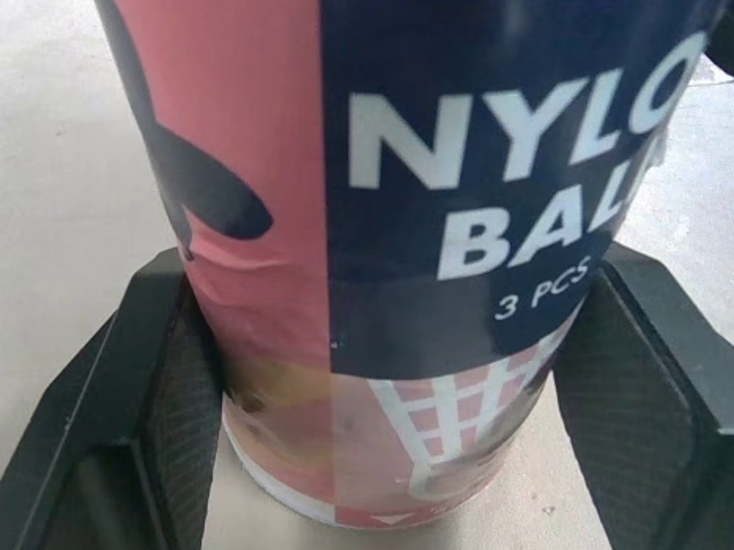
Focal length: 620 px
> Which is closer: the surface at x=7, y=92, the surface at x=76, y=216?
surface at x=76, y=216
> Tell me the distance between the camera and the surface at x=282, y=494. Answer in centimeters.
9.5
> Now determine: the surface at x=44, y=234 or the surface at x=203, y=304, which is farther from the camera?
surface at x=44, y=234
